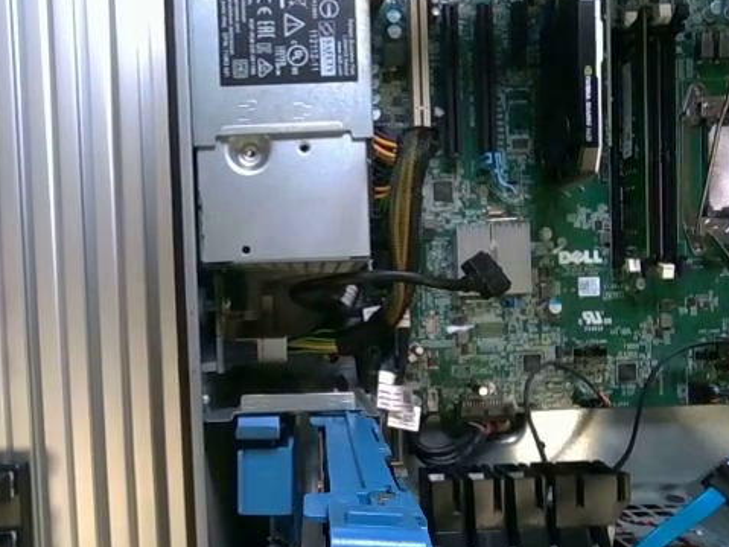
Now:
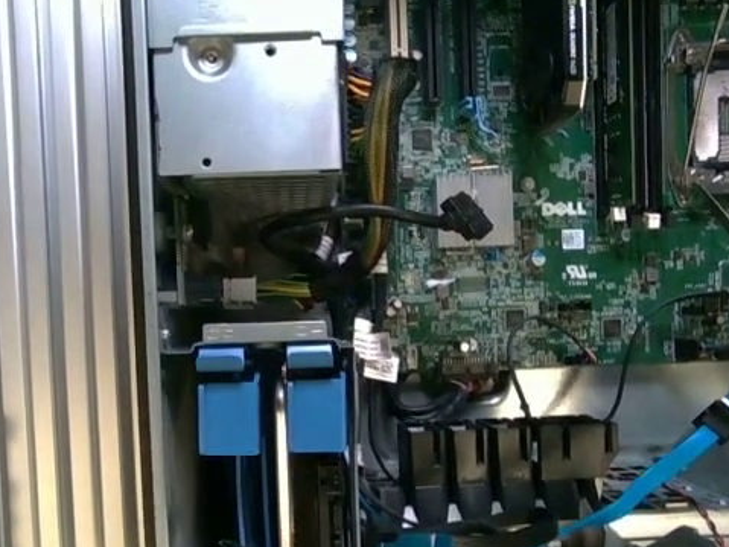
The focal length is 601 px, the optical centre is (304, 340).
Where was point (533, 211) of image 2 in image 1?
[550, 259]
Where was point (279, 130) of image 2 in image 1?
[312, 219]
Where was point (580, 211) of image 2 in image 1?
[596, 259]
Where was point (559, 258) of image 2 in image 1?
[575, 304]
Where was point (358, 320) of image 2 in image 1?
[382, 372]
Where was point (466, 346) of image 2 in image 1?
[484, 390]
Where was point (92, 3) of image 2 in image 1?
[128, 61]
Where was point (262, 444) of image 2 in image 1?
[294, 503]
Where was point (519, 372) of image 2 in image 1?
[535, 415]
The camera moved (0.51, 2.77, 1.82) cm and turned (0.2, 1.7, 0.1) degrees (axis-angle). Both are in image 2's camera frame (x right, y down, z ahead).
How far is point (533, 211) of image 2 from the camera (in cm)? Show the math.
In image 1: (550, 259)
Lens distortion: small
Without the rotation = (550, 259) rotated by (-0.2, -1.7, -0.1) degrees = (529, 262)
Disparity in y = 262 - 211 = 51 px
Pixels from centre = 262 - 340 = -78 px
Depth = (focal length * move down - pixels from centre * move ahead) / disparity = (601 * 2.77 - (-78) * 1.82) / 51 = (1664.77 - (-141.96)) / 51 = 1806.73 / 51 = 35.4 cm
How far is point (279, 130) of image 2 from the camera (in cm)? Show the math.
In image 1: (312, 219)
Lens distortion: small
Without the rotation = (312, 219) rotated by (-0.2, -1.7, -0.1) degrees = (294, 221)
Disparity in y = 221 - 130 = 91 px
Pixels from centre = 221 - 340 = -119 px
Depth = (focal length * move down - pixels from centre * move ahead) / disparity = (601 * 2.77 - (-119) * 1.82) / 91 = (1664.77 - (-216.58)) / 91 = 1881.35 / 91 = 20.7 cm
